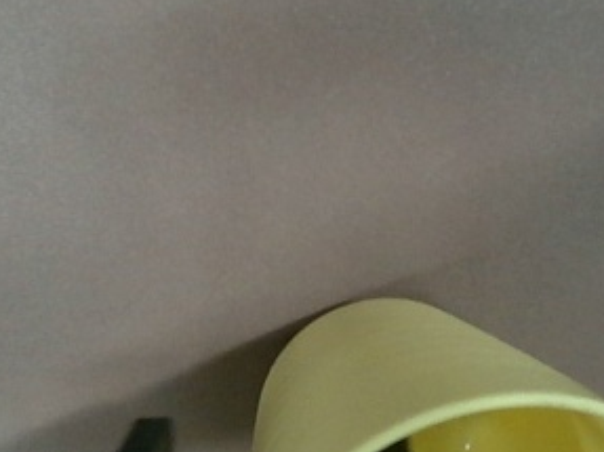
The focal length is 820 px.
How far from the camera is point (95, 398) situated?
0.194 metres

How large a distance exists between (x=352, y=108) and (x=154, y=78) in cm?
4.5

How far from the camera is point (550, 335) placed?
20.5 cm

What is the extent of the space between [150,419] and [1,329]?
1.91 inches

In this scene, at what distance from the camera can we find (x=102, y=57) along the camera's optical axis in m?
0.179

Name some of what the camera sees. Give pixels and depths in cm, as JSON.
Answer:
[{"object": "cup", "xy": [478, 368], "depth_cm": 12.1}]

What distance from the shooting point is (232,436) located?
7.86 inches

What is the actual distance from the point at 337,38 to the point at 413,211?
1.75 inches

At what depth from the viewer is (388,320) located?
0.166m

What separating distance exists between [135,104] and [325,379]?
0.078 m

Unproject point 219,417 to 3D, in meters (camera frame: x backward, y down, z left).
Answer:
(-0.198, 0.046, 0.020)

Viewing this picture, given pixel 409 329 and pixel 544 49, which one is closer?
pixel 409 329

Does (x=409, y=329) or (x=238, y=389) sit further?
(x=238, y=389)

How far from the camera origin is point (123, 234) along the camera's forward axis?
0.187 m

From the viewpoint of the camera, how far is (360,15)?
184 mm

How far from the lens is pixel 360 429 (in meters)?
0.112

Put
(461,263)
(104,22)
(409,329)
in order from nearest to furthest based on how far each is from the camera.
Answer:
(409,329) < (104,22) < (461,263)

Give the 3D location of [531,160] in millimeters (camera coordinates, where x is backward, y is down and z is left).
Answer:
(-195, -16, -55)
